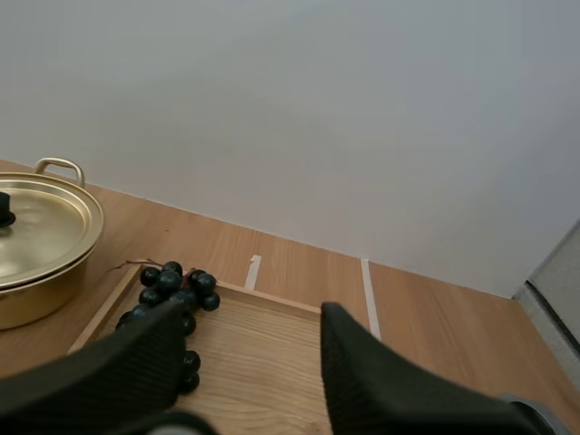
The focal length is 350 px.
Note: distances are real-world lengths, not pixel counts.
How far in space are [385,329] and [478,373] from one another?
0.393 ft

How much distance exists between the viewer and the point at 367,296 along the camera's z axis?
1.590ft

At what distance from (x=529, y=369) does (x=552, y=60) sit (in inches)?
14.97

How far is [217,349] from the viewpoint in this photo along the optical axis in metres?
0.344

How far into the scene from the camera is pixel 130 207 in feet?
1.655

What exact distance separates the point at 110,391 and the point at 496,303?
60.6cm

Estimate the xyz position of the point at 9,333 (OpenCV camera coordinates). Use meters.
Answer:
(-0.252, 0.100, 0.310)

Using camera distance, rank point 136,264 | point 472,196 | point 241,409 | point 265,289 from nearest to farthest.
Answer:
point 241,409
point 136,264
point 265,289
point 472,196

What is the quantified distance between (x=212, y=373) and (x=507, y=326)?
435 mm

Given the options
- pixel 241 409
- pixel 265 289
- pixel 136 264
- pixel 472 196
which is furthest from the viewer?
pixel 472 196

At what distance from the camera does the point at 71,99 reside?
1.488 ft

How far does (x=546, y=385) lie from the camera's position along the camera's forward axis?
437 millimetres

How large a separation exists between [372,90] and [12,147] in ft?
1.664

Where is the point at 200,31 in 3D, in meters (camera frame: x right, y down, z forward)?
(-0.106, -0.220, 0.402)

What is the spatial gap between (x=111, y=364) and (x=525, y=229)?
1.889 ft

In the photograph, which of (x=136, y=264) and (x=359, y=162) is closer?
(x=136, y=264)

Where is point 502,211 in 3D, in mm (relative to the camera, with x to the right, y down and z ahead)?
(300, -14, 497)

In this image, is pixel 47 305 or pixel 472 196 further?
pixel 472 196

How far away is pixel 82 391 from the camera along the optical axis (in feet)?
0.234

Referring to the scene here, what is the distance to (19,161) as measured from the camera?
0.509 meters

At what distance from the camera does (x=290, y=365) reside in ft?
1.153

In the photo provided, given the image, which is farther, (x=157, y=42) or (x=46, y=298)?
(x=157, y=42)

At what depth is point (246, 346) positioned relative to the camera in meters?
0.355
